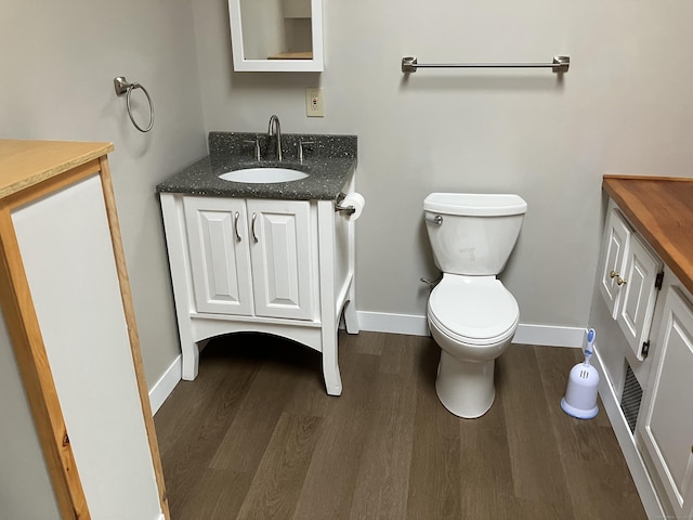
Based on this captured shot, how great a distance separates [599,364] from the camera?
235 centimetres

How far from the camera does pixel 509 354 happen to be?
8.48 feet

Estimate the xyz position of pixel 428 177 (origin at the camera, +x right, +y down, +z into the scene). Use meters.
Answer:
(0.34, -0.35, 2.45)

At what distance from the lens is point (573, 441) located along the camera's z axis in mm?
2064

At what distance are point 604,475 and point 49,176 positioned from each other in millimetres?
1842

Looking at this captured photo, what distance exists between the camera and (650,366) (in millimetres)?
1774

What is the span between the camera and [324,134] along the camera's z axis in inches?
95.8

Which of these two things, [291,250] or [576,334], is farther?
[576,334]

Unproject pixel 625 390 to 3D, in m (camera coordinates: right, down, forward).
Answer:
(0.99, 0.46, 2.07)

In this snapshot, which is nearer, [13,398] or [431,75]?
[13,398]

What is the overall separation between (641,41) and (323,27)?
1184mm

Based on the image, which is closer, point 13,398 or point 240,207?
point 13,398

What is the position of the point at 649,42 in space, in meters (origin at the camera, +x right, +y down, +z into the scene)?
(1.11, -0.79, 2.13)

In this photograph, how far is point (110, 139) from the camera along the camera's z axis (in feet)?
5.97

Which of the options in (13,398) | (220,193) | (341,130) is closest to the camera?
(13,398)

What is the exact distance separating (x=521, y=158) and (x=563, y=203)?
26 cm

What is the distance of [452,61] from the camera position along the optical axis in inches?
89.2

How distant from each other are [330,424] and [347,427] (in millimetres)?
63

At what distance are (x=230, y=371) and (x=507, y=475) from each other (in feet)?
3.90

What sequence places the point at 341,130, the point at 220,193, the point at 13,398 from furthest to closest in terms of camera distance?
the point at 341,130 > the point at 220,193 > the point at 13,398

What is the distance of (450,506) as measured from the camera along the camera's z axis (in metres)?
1.80

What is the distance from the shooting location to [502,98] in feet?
7.50

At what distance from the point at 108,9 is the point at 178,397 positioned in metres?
1.41
